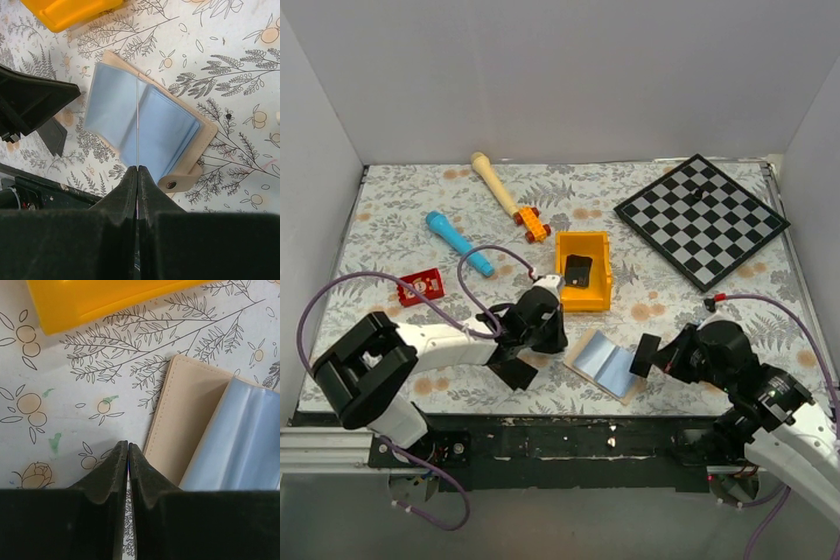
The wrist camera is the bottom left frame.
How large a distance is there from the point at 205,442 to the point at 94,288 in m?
0.126

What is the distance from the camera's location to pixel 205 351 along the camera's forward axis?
0.572ft

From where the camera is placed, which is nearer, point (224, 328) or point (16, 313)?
point (16, 313)

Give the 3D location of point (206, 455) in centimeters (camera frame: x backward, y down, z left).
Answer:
(-18.2, 2.6, -4.9)

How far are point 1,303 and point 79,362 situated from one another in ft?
0.156

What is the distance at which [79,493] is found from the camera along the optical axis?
3.4 cm

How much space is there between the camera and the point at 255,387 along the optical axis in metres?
0.189

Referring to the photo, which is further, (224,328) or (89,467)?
(224,328)

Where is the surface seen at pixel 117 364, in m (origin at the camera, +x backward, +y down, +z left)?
(-0.150, -0.034, 0.014)

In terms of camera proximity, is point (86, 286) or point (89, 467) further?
point (89, 467)

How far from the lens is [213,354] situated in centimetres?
17.8

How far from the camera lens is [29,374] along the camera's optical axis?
0.426 ft

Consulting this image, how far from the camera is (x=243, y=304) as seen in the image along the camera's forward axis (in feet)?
0.591

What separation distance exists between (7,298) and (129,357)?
0.072 m

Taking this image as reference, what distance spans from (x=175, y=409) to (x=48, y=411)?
0.270ft

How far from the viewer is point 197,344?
170mm

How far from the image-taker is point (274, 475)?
0.219 metres

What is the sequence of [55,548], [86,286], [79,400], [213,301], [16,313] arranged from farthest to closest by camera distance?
[213,301] → [79,400] → [16,313] → [86,286] → [55,548]

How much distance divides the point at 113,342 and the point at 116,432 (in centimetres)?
5.6

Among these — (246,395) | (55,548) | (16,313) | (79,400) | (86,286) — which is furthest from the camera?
(246,395)

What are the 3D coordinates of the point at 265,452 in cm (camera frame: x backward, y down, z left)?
(-20.8, 2.8, -10.5)

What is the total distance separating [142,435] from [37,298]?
0.342 feet

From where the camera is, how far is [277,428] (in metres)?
0.206
